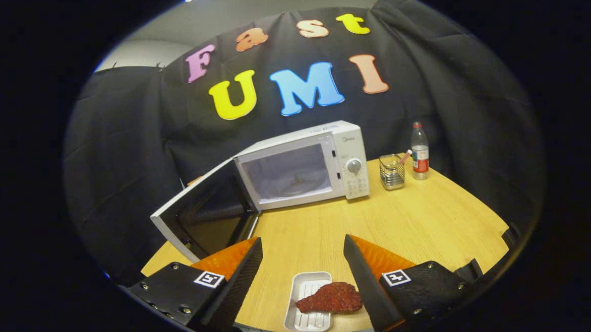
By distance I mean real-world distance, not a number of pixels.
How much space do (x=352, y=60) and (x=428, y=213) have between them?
910 millimetres

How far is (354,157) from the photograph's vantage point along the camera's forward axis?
16.45 inches

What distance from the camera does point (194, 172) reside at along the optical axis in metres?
0.95

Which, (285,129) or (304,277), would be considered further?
(285,129)

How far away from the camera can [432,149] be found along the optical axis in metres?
0.71

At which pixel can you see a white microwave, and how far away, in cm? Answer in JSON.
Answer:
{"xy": [330, 160], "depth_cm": 44.0}

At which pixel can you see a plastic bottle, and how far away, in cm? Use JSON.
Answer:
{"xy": [420, 151], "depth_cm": 41.6}

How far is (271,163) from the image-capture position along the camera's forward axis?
50.6cm

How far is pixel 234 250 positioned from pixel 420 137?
56.5 cm

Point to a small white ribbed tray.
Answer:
[308,320]

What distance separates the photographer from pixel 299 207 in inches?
19.54

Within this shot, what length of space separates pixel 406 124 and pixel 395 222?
0.72 m

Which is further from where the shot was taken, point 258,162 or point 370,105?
point 370,105

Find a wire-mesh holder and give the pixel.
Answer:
[392,172]

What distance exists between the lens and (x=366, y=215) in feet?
1.19

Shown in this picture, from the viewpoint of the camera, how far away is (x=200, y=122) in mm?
879

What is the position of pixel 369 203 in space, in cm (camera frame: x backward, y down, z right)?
(-40.6, 11.7, 20.2)

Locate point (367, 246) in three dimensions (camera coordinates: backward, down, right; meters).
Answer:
(-0.104, 0.070, 0.055)

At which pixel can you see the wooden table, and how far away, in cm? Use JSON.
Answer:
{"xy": [430, 223], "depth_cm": 24.3}

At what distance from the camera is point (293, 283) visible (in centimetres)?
21.1

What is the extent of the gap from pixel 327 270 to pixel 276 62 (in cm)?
104.3

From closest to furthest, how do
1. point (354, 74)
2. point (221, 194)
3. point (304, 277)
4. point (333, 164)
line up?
1. point (304, 277)
2. point (221, 194)
3. point (333, 164)
4. point (354, 74)
